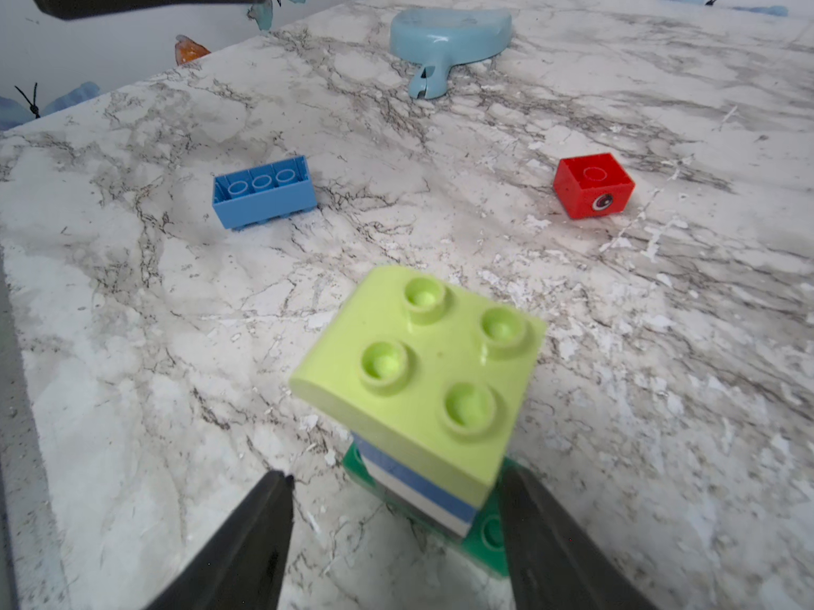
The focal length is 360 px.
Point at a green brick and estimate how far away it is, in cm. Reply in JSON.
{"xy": [421, 361], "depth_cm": 6.7}
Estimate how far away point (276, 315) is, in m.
0.20
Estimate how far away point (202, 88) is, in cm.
39.6
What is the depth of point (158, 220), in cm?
26.1
